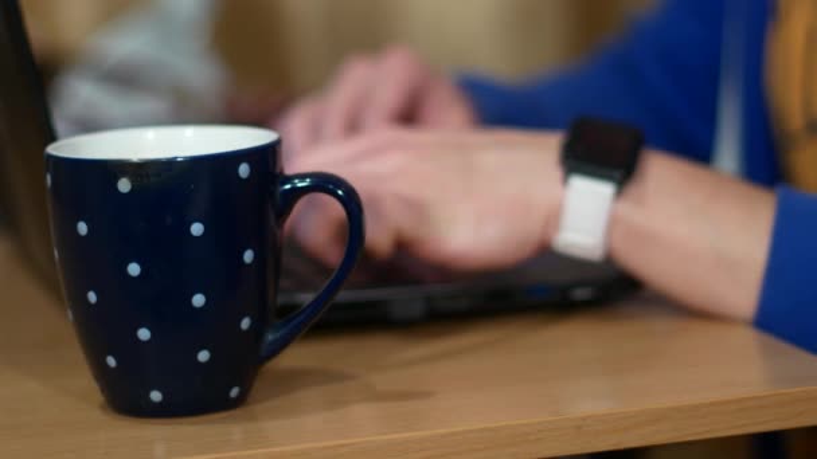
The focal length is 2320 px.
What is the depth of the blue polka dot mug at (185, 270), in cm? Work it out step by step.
Opposite edges: (53, 246), (363, 246)
Real size ≈ 11.9 cm
Size in pixels = 363 - 53 = 310 px
Distance from the camera = focal length · real size / size in pixels = 2320 · 11.9 / 310 = 89.1 cm
